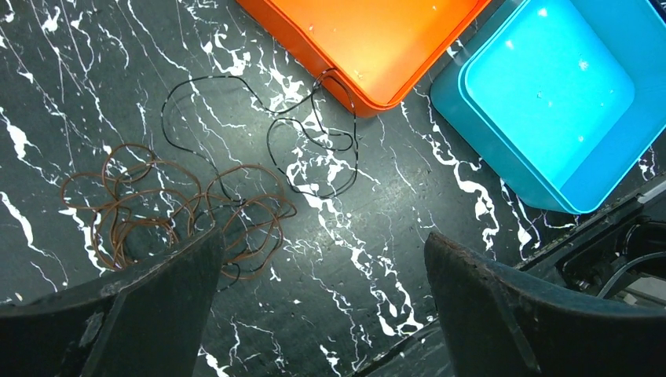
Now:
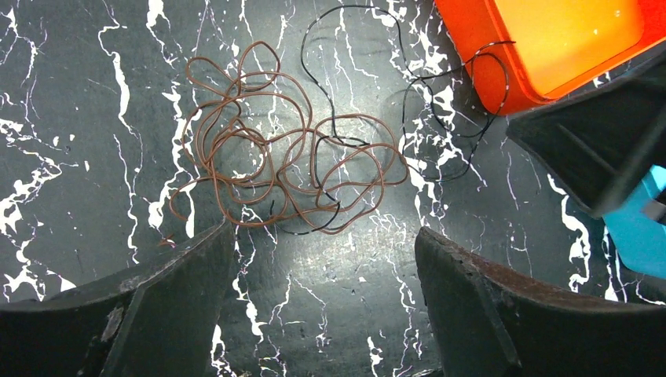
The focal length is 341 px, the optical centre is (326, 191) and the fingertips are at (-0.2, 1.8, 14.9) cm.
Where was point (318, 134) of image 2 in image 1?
[210, 196]
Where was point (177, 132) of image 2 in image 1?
[86, 239]
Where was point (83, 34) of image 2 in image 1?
out of view
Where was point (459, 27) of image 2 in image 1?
[302, 53]
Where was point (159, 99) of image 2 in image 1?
[57, 217]
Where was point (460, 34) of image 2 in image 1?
[306, 58]
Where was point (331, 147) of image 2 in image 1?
[227, 202]
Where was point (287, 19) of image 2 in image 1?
[144, 104]
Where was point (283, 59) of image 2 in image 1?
[153, 143]
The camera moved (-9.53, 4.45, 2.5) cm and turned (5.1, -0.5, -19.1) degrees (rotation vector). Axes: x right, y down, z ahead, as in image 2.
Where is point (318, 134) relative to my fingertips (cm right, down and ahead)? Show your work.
In image 1: (210, 196)
Lens distortion: small
Without the rotation = (210, 196) rotated by (-5.1, 0.5, 19.1) degrees = (213, 188)
Disparity in x = 213 - 318 = -105 px
Pixels from centre = 213 - 326 = -113 px
Depth = (focal length * move right - pixels from centre * move ahead) / disparity = (341 * (-9.53) - (-113) * 2.5) / (-105) = (-3249.73 - (-282.5)) / (-105) = -2967.23 / (-105) = 28.3 cm
Right of the camera = (x - centre x) * depth / focal length = (318 - 326) * 28.3 / 341 = -0.7 cm
Down from the camera = (y - centre y) * depth / focal length = (134 - 191) * 28.3 / 341 = -4.7 cm
Offset = (right, down, depth) - fingertips = (-0.7, -4.7, 28.3) - (-0.2, 1.8, 14.9) = (-0.5, -6.5, 13.4) cm
Between the fingers? no
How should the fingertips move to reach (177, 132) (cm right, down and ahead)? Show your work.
In image 1: (86, 239)
Lens distortion: small
Without the rotation = (86, 239) rotated by (-5.1, 0.5, 19.1) degrees = (81, 188)
Disparity in x = 81 - 177 = -96 px
Pixels from centre = 81 - 326 = -245 px
Depth = (focal length * move right - pixels from centre * move ahead) / disparity = (341 * (-9.53) - (-245) * 2.5) / (-96) = (-3249.73 - (-612.5)) / (-96) = -2637.23 / (-96) = 27.5 cm
Right of the camera = (x - centre x) * depth / focal length = (177 - 326) * 27.5 / 341 = -12.0 cm
Down from the camera = (y - centre y) * depth / focal length = (132 - 191) * 27.5 / 341 = -4.8 cm
Offset = (right, down, depth) - fingertips = (-12.0, -4.8, 27.5) - (-0.2, 1.8, 14.9) = (-11.8, -6.6, 12.6) cm
Between the fingers? no
